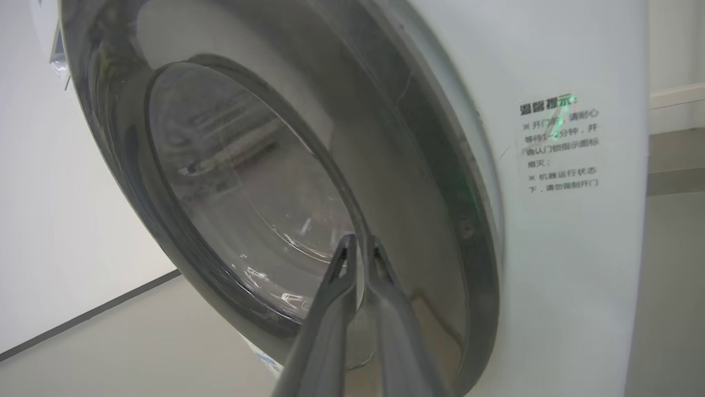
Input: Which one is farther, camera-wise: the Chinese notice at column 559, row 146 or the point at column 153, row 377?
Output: the point at column 153, row 377
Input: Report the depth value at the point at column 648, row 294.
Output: roughly 46.4 cm
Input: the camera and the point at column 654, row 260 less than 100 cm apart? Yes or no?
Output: yes
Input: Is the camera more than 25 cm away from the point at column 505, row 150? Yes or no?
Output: no
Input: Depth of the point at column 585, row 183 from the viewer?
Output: roughly 10.3 cm
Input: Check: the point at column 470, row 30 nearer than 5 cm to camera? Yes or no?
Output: no
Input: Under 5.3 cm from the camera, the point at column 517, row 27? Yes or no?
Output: no
